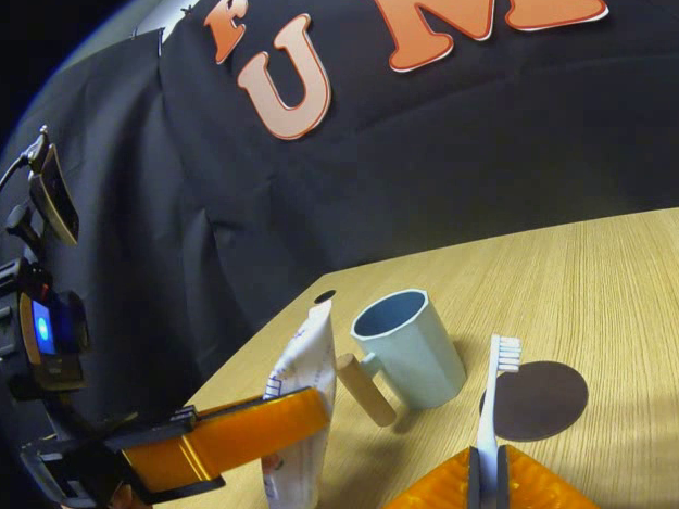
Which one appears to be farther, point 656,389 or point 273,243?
point 273,243

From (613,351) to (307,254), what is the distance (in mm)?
825

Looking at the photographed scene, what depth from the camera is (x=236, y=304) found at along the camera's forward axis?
3.611ft

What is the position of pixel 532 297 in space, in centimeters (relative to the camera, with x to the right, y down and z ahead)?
(21.1, 5.3, 33.5)

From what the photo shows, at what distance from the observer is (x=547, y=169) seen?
1.550 feet

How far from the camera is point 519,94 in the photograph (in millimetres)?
433

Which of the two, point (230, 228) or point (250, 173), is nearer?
point (250, 173)

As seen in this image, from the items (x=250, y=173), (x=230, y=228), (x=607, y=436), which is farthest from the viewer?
(x=230, y=228)

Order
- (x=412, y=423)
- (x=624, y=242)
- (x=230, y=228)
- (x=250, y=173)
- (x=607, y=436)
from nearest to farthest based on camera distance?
1. (x=607, y=436)
2. (x=412, y=423)
3. (x=624, y=242)
4. (x=250, y=173)
5. (x=230, y=228)

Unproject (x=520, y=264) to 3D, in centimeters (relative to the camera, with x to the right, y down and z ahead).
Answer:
(24.6, 1.2, 42.6)

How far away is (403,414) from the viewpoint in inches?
10.95

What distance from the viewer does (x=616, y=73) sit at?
31.3cm

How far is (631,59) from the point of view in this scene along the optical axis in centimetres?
28.4

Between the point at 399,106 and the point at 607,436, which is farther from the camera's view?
the point at 399,106

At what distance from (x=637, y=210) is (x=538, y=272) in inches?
9.46

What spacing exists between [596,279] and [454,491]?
0.330 meters

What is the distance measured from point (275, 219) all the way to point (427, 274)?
21.53 inches

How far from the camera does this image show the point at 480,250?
1.803ft

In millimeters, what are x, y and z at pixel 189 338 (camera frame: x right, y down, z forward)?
(-448, 233, 900)

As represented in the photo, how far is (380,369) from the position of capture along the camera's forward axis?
267 millimetres

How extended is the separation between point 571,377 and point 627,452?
0.295 feet

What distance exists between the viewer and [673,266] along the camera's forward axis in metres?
0.240

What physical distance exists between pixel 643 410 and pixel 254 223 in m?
0.993
